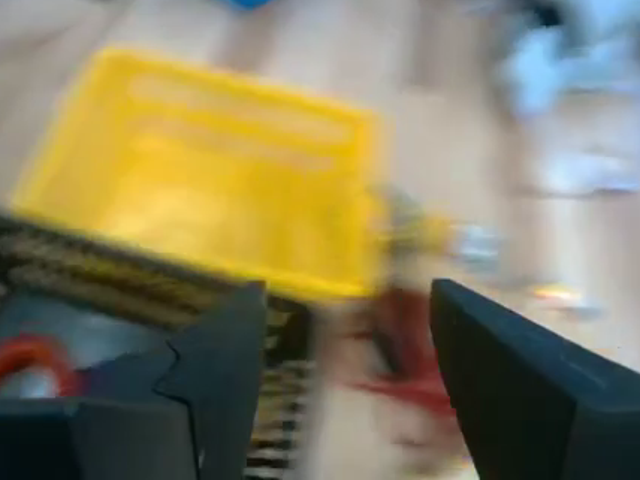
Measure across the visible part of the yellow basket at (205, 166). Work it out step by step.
Physical size ≈ 15.4 cm
Edge pixels: (52, 128), (379, 218)
Apparent size = √((379 − 52)² + (218 − 128)²) = 339 px
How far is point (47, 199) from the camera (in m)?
0.210
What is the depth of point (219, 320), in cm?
8.2
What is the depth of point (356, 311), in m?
0.263
